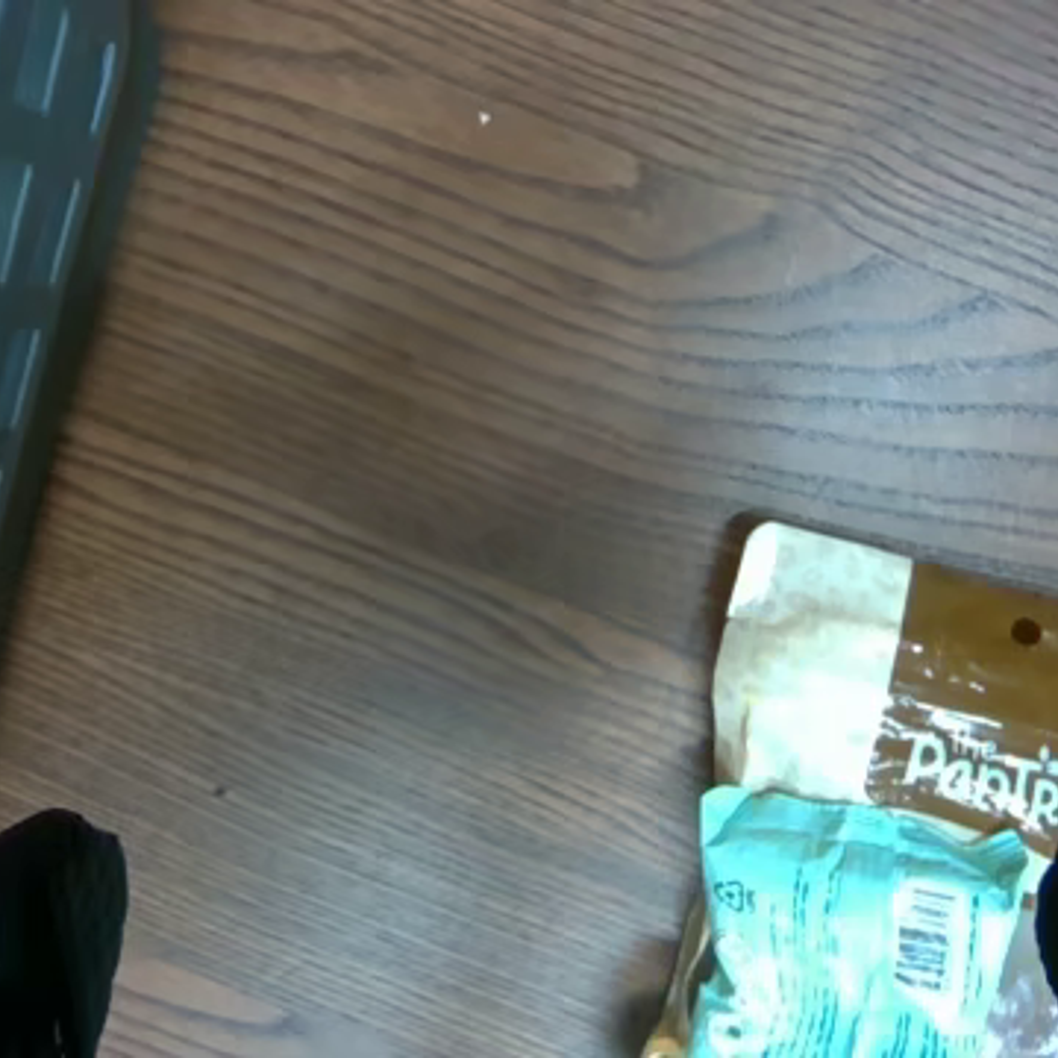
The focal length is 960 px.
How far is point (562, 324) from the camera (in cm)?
26.4
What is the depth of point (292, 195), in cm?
26.2
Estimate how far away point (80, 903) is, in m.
0.093
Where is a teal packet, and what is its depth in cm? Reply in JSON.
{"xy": [862, 906], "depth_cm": 23.6}
